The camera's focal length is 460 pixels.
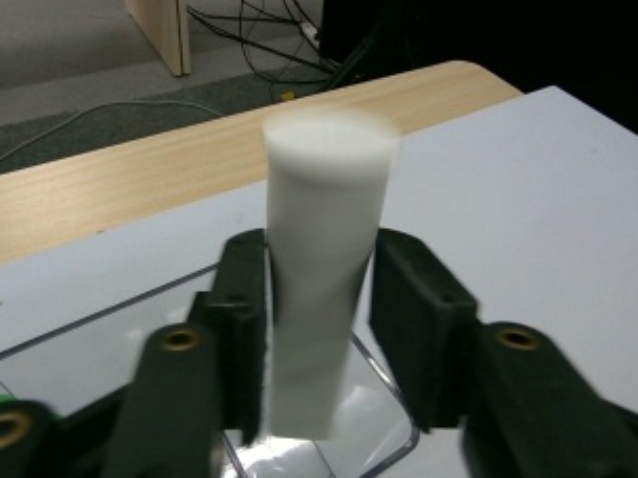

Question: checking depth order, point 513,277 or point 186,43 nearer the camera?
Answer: Point 513,277 is closer to the camera.

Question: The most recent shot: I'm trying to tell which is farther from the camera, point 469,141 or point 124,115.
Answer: That would be point 124,115.

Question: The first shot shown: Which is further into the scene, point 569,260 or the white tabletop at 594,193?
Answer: The white tabletop at 594,193 lies farther out.

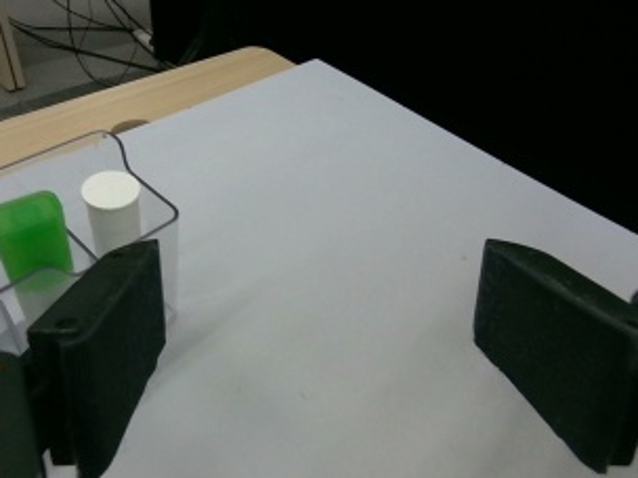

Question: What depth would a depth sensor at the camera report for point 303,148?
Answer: Approximately 0.419 m.

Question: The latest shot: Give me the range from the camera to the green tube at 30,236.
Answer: Around 0.148 m.

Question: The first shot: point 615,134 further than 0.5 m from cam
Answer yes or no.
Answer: no

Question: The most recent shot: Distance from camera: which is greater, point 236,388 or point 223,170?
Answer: That would be point 223,170.

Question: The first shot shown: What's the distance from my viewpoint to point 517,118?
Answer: Somewhere near 0.377 m.

